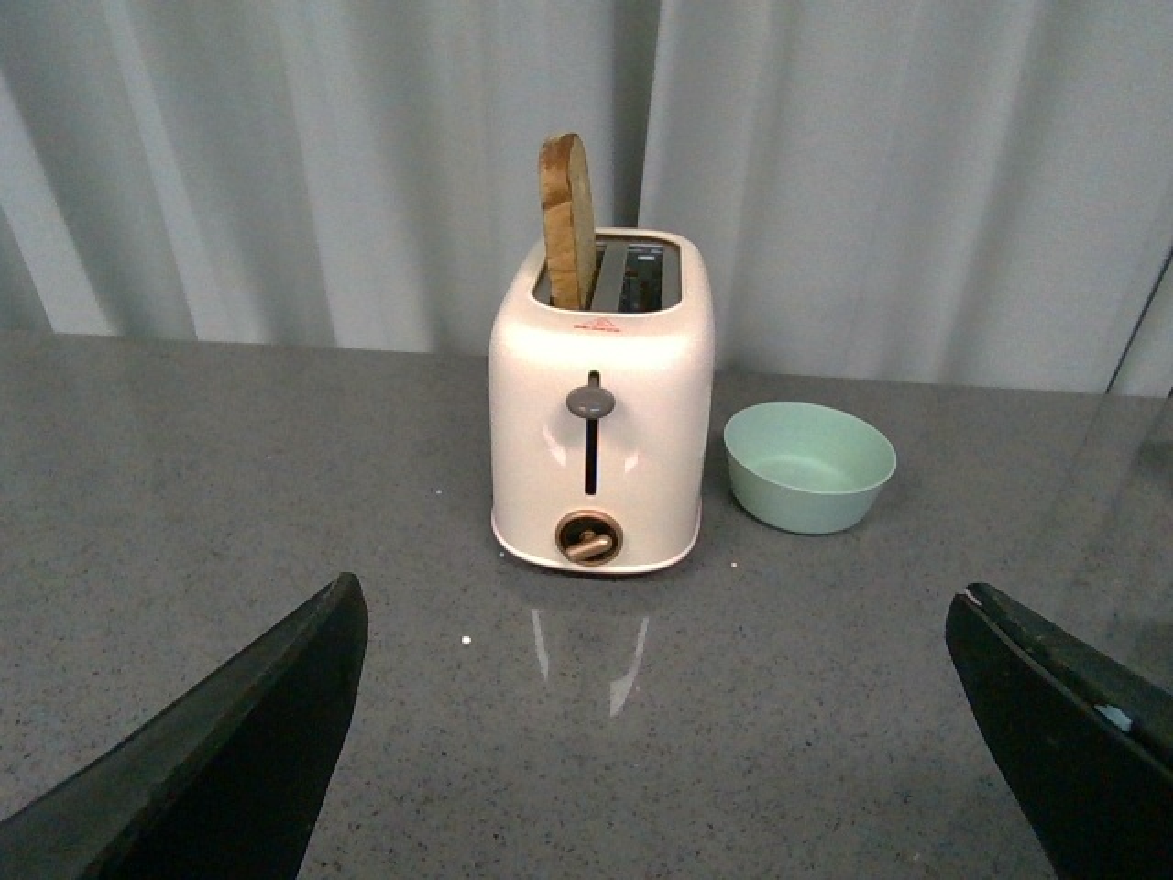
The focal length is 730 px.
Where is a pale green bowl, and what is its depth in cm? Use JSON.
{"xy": [812, 466], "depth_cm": 56.4}
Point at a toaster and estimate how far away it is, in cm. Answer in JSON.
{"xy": [600, 389], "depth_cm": 36.3}
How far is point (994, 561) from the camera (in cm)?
48.1
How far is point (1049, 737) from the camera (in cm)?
8.1
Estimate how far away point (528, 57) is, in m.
0.563
